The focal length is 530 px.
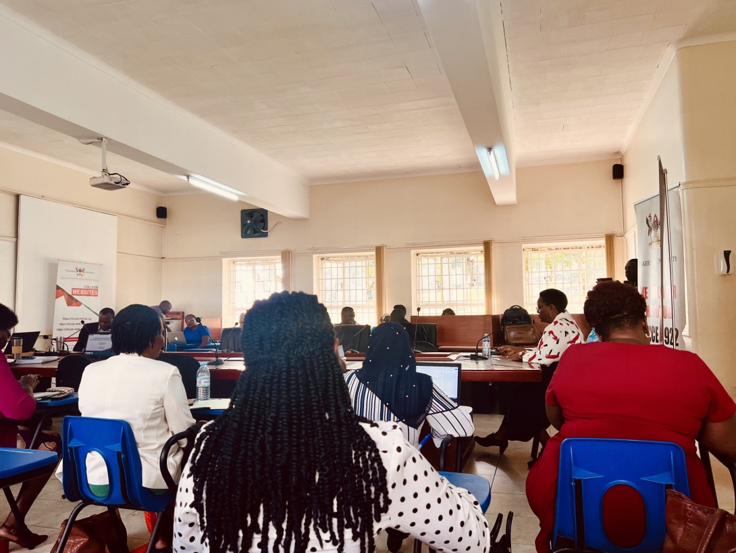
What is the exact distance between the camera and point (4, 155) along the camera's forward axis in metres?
7.23

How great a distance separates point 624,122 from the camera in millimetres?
6832

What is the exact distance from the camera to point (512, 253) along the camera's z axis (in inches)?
350

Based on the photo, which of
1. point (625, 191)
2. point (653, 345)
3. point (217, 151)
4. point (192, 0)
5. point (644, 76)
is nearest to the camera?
point (653, 345)

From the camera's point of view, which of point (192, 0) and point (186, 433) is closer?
point (186, 433)

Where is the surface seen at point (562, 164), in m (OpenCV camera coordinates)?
(3.15, -1.81, 8.64)

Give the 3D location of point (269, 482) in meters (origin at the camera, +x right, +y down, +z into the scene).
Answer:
(-0.19, 0.39, 1.02)

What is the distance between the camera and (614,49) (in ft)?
15.9

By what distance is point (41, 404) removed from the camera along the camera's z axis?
3.04 meters

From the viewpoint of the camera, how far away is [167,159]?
579cm

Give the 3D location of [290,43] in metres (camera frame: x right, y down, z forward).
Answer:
(-0.66, -1.98, 4.55)

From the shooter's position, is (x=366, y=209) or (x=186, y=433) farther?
(x=366, y=209)

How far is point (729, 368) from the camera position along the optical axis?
4.22 meters

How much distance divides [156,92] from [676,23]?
481cm

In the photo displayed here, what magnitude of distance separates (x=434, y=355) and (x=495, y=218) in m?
4.51

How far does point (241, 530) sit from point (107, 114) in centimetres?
492

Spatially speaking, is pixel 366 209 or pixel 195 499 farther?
pixel 366 209

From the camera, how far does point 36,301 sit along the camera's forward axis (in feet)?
25.1

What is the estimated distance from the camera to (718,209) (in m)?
4.30

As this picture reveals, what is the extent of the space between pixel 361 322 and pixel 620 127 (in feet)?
17.5

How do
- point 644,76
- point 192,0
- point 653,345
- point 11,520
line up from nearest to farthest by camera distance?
point 653,345 → point 11,520 → point 192,0 → point 644,76

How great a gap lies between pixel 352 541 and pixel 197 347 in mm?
6409

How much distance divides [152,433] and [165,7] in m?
3.27
